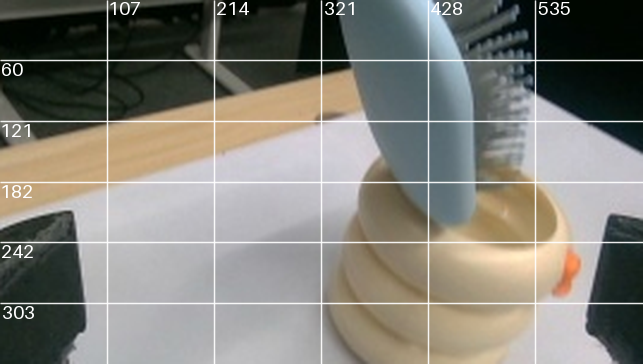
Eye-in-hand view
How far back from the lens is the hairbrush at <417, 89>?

0.159 meters

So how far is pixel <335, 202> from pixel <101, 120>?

1.309 meters

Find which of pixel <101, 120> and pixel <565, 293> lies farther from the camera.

pixel <101, 120>

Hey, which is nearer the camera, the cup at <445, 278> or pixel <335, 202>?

the cup at <445, 278>

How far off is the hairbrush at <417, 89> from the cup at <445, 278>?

0.095 meters

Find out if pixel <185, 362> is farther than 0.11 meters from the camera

yep

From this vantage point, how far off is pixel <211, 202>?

0.348 meters

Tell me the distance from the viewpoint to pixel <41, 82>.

1.576 meters

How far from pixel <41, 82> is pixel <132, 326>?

1.576 meters

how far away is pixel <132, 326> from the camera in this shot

0.260 meters

